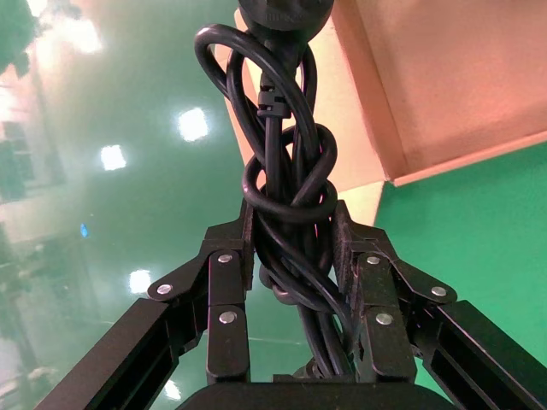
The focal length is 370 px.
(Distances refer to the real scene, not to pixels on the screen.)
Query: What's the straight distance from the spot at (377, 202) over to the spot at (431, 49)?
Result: approx. 16.0 centimeters
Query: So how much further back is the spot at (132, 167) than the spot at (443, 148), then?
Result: approx. 31.8 centimeters
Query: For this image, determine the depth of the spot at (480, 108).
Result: approx. 35.5 centimeters
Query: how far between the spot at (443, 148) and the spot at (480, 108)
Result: approx. 4.9 centimeters
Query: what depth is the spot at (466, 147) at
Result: approx. 36.8 centimeters
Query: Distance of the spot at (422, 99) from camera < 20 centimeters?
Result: no
